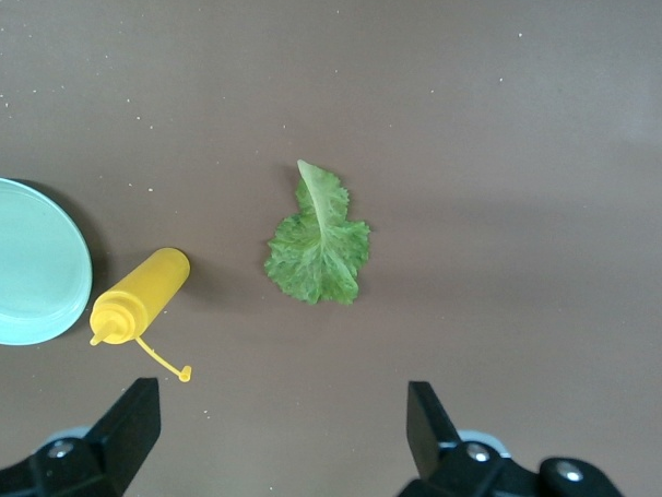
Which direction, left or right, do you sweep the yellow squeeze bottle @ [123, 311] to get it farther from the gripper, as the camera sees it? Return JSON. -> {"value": "left"}
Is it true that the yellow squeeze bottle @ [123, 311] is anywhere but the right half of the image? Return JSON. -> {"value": "yes"}
